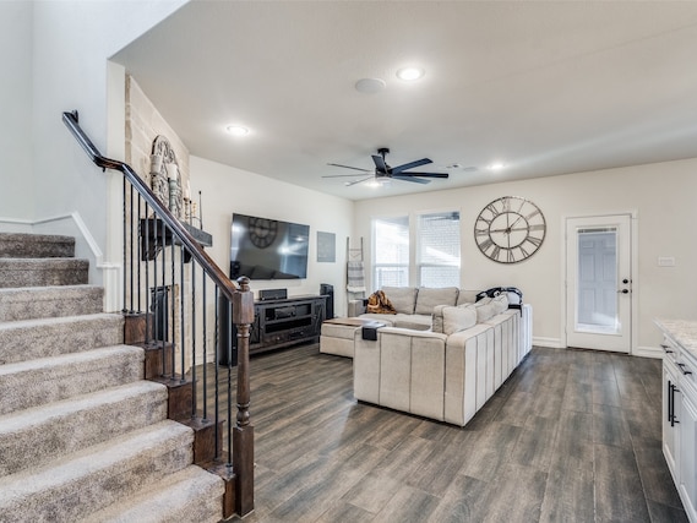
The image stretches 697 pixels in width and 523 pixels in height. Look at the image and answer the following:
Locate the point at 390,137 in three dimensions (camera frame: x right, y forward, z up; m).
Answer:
(0.46, 4.02, 1.35)

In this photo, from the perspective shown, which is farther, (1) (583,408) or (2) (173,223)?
(1) (583,408)

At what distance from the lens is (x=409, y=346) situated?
3017 mm

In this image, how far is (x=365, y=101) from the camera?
3151mm

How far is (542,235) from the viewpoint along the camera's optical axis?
5623mm

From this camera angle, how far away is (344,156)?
15.5ft

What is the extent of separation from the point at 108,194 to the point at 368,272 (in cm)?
533

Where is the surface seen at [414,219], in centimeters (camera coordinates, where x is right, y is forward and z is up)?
(125, 689, 78)

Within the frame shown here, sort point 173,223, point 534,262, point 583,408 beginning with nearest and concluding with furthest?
1. point 173,223
2. point 583,408
3. point 534,262

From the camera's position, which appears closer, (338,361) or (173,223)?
(173,223)

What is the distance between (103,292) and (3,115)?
203cm

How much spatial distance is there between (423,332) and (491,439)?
898 mm

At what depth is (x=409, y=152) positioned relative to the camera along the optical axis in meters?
4.55

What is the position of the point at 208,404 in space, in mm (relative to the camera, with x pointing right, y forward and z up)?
(-1222, 3280, -1258)

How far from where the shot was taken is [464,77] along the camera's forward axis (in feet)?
8.97

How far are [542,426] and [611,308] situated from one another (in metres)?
3.33

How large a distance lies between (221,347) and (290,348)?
1.11 meters

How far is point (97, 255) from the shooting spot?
103 inches

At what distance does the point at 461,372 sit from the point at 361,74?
233 centimetres

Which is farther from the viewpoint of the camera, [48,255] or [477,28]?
[48,255]

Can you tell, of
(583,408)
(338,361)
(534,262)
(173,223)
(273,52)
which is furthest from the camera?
(534,262)

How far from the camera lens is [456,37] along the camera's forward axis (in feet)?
7.44

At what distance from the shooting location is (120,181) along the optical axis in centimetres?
263
